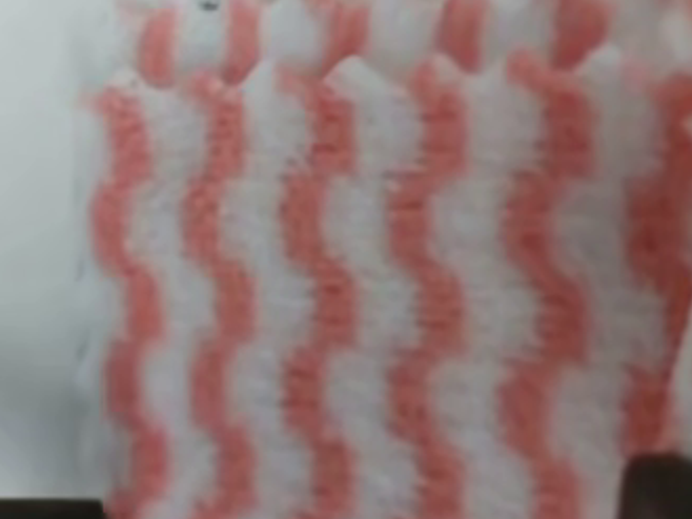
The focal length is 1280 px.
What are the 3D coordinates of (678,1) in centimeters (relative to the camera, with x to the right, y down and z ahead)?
(3.5, -2.7, 14.1)

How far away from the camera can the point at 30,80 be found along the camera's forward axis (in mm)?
186

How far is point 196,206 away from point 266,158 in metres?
0.012

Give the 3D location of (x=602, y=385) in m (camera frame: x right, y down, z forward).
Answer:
(0.029, 0.015, 0.151)

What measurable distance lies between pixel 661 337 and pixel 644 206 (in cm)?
1.5

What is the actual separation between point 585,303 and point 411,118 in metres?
0.031

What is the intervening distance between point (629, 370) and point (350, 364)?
0.033 metres

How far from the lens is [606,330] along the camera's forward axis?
0.495ft

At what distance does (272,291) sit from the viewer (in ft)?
0.540

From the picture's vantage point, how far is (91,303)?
177mm

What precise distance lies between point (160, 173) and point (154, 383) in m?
0.029

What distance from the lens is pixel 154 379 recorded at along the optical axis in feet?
0.561

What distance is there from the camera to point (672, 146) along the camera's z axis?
0.144 metres

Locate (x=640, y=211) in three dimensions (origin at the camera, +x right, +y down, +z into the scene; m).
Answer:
(0.033, -0.005, 0.150)

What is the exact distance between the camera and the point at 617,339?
0.151 m

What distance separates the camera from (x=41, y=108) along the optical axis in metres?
0.185

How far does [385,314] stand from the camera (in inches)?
6.29

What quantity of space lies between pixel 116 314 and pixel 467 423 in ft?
0.168
